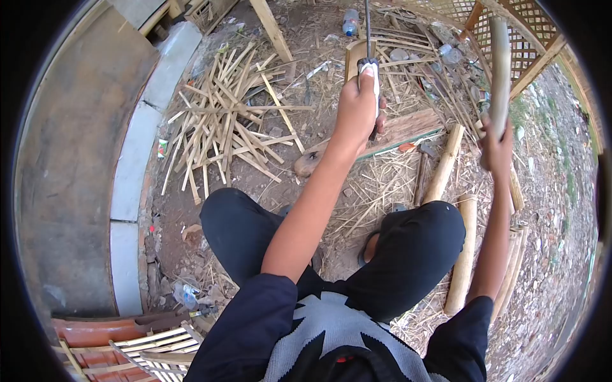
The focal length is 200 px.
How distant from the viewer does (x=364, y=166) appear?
2.539 feet

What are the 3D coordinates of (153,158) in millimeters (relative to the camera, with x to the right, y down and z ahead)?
(-886, -215, 818)

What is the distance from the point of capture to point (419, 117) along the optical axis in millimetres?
728

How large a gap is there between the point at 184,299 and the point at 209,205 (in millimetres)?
799

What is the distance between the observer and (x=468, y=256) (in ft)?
1.928

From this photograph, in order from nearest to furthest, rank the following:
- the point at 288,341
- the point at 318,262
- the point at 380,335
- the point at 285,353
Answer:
the point at 285,353 → the point at 288,341 → the point at 380,335 → the point at 318,262

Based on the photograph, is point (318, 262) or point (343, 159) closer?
point (343, 159)

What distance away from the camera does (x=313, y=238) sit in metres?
0.285

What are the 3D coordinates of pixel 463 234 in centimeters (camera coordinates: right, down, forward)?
(24.9, 6.1, 24.6)

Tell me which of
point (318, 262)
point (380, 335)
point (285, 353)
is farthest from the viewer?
point (318, 262)

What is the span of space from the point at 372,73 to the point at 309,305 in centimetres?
42.8

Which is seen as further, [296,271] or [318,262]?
[318,262]

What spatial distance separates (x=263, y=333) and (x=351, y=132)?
271 mm

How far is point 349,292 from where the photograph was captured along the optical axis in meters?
0.450

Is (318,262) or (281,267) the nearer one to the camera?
(281,267)

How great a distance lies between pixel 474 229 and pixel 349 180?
59.5 cm

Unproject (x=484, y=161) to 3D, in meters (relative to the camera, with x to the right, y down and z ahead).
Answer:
(0.360, -0.075, 0.281)

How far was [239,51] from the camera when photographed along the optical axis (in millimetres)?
888

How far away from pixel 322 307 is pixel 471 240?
689mm

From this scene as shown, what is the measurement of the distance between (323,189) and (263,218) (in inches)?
6.64

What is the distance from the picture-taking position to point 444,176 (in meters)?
0.660

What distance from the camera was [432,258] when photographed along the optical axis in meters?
0.250

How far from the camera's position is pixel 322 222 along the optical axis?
28.1 centimetres
